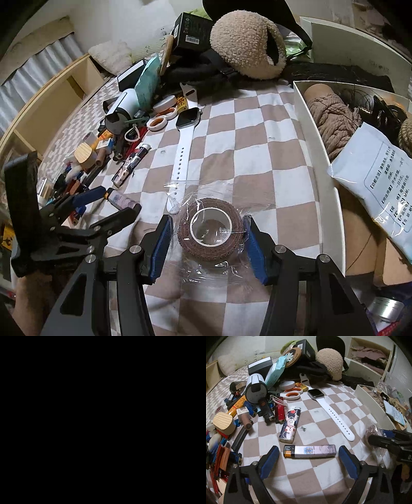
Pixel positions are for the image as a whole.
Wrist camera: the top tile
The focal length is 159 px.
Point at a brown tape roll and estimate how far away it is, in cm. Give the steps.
Position in the image: (209, 230)
Edge pixels: (177, 229), (244, 229)
Size in the image = 244 - 177 = 67 px
Real size ~ 4.7 cm
Distance = focal length * real size / size in the image = 159 * 4.7 / 67 = 11.2 cm
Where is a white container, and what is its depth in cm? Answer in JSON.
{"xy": [316, 155], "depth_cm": 11.4}
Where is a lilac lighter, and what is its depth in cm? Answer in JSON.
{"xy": [123, 200], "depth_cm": 17.7}
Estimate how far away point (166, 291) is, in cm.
11.1
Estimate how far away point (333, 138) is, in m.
0.095
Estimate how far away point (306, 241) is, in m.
0.102
